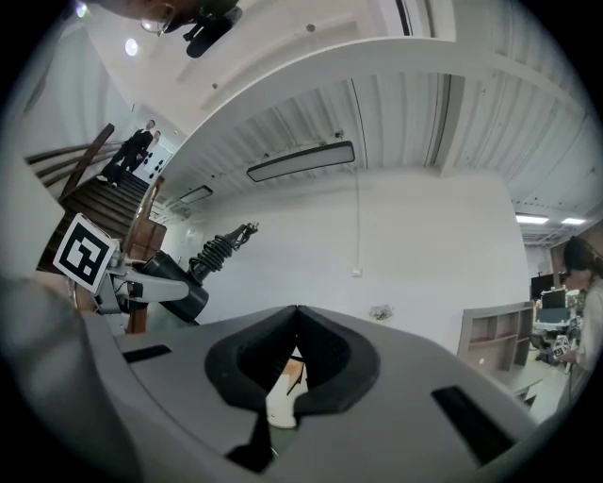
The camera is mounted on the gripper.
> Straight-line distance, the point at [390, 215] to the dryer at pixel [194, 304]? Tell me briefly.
About 148.6 centimeters, straight-line.
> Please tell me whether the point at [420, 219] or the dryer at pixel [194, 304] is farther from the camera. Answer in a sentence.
The point at [420, 219] lies farther out.
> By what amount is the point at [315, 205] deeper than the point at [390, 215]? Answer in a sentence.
I'd say 34.8 centimeters.
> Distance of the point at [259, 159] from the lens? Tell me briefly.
Roughly 143.3 centimeters.
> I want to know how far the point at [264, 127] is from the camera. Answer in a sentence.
That's 108.0 centimeters.
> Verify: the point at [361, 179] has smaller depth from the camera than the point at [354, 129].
No
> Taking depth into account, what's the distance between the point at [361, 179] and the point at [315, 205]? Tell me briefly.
roughly 59.8 centimeters
